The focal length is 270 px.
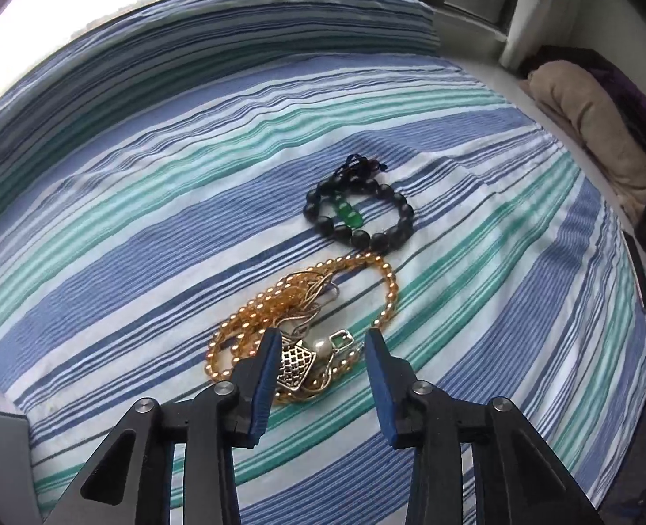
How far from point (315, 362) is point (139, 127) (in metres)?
0.32

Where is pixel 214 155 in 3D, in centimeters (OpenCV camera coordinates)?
(-9.7, -9.7, 21.9)

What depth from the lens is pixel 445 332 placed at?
0.539 feet

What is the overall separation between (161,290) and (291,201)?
11.4 centimetres

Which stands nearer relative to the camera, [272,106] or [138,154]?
[138,154]

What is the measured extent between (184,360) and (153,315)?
37 mm

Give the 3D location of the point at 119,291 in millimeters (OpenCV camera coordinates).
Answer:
(-145, 20, 154)

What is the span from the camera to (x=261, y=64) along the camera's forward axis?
313 mm

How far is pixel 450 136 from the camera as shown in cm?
27.1

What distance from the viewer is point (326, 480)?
0.12m

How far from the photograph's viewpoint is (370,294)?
0.17 m

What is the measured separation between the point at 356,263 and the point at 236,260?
80 mm

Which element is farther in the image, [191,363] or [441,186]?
[441,186]

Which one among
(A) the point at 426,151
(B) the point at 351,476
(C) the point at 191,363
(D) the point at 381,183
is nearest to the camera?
(B) the point at 351,476

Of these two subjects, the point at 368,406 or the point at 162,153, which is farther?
the point at 162,153

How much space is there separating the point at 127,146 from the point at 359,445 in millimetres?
341

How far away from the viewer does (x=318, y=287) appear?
0.547 ft

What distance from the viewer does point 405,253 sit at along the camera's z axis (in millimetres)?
188

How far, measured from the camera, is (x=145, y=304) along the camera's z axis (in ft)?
0.50

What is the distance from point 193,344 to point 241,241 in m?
0.08

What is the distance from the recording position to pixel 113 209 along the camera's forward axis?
184 millimetres

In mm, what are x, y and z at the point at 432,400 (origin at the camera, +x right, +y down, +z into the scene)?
(33, 42, 71)

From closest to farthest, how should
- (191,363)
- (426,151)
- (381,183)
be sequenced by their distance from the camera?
(191,363) → (381,183) → (426,151)
